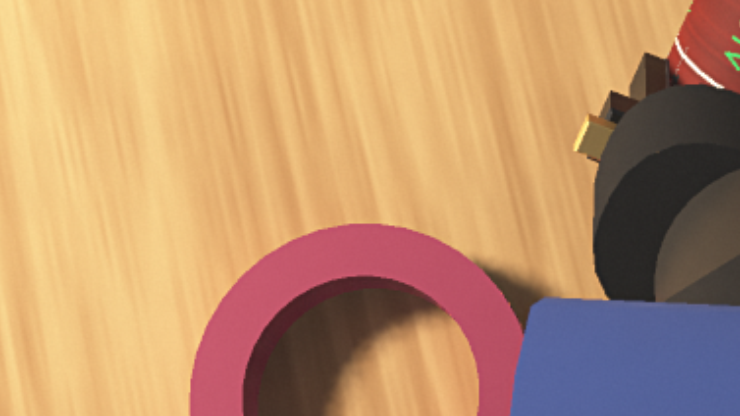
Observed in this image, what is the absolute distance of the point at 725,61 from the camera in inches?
26.29

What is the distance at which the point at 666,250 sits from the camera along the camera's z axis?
58.6 cm

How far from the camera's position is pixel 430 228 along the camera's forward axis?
2.681 ft

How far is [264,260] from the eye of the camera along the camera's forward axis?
800 mm

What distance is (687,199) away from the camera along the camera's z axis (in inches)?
23.37

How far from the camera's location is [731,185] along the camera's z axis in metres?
0.580
